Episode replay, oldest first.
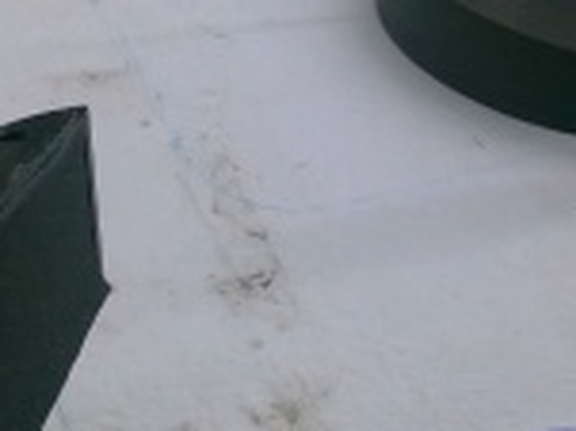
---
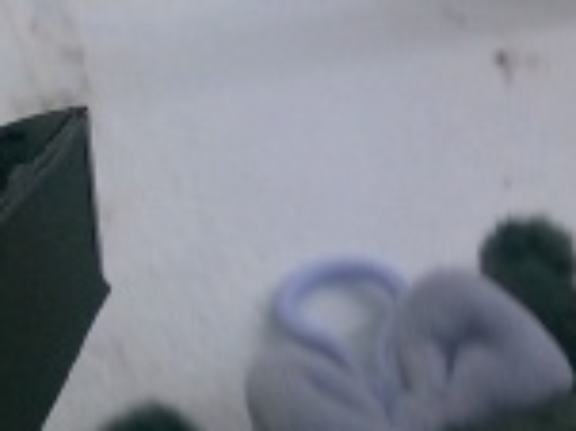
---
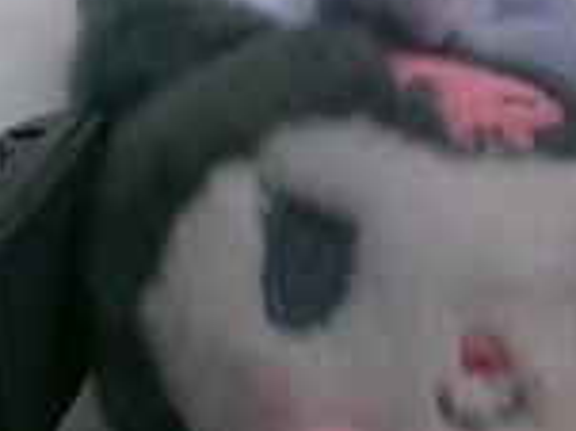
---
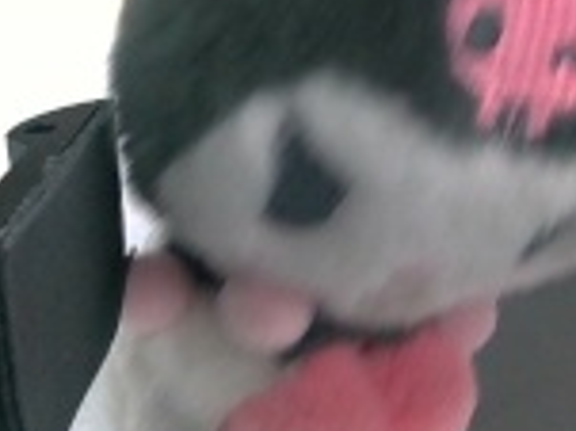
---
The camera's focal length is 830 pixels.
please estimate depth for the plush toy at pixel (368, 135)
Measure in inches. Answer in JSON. {"value_in": 3.6}
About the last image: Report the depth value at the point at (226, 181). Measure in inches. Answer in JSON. {"value_in": 3.9}
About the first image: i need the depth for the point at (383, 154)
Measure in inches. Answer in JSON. {"value_in": 10.0}
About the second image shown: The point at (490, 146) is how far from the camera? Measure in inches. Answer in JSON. {"value_in": 8.2}
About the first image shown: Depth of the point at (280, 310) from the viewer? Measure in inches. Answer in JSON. {"value_in": 8.0}
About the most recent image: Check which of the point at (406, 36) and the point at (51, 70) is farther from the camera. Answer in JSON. {"value": "point at (51, 70)"}
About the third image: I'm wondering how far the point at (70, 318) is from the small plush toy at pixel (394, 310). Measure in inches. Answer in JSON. {"value_in": 1.4}
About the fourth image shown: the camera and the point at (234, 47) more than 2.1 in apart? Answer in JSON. {"value": true}
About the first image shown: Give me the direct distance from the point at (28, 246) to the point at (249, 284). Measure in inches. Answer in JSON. {"value_in": 5.0}
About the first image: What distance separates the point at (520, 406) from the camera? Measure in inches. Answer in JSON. {"value_in": 7.5}
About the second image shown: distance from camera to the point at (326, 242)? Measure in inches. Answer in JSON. {"value_in": 7.3}
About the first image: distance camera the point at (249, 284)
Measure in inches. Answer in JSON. {"value_in": 8.2}
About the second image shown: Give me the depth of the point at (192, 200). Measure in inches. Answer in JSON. {"value_in": 7.4}
